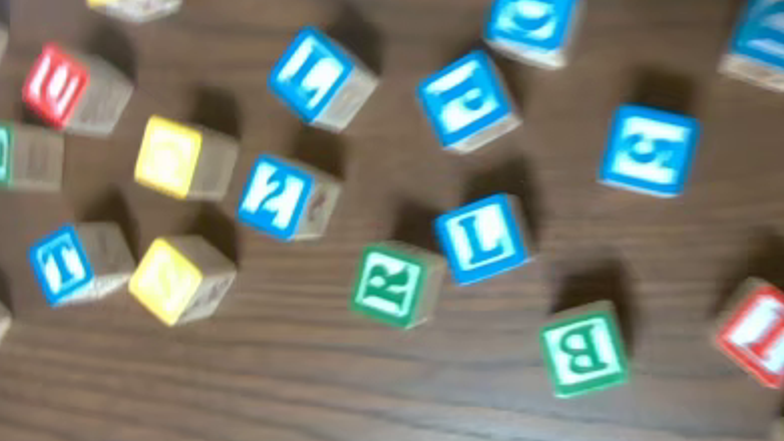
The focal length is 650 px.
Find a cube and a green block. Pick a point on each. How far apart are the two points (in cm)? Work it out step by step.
Cube: pixel (466, 103), depth ≈ 26.4 cm
Green block: pixel (582, 345), depth ≈ 25.9 cm
Difference across the image ≈ 10.8 cm
Depth difference = 26.4 - 25.9 = 0.5 cm
Distance = √(difference across the image² + depth difference²) = √(10.8² + 0.5²) = 10.8 cm
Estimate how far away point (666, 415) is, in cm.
28.3
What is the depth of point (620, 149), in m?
0.252
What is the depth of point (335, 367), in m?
0.316
